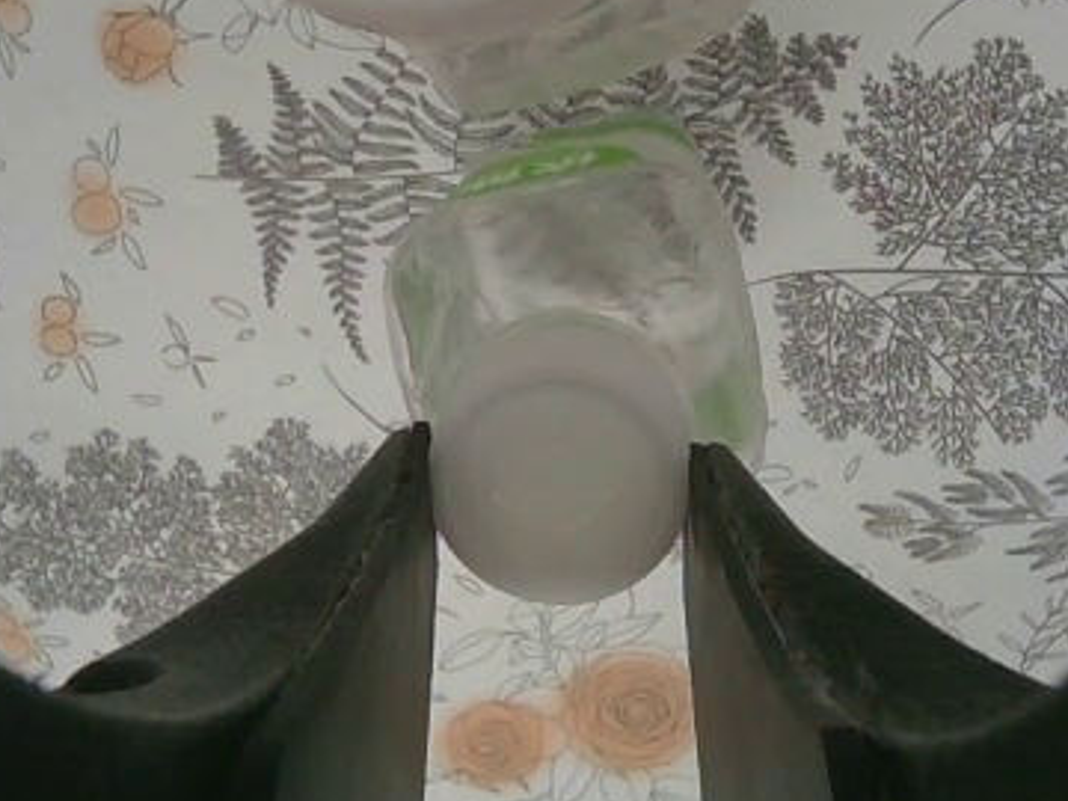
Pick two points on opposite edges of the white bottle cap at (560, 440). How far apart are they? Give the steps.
Actual size: about 3.7 cm
Opposite edges: (546, 599), (572, 310)
Apparent size = sqrt((572 - 546)^2 + (599 - 310)^2) = 290 px
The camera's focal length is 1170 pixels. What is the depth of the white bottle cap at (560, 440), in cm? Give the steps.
Distance = focal length * actual size / apparent size = 1170 * 3.7 / 290 = 14.9 cm
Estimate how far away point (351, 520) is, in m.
0.111
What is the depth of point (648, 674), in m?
0.326
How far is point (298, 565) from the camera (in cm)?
9.9
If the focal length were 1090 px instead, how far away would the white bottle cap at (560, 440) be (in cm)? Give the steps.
Distance = focal length * actual size / apparent size = 1090 * 3.7 / 290 = 13.9 cm
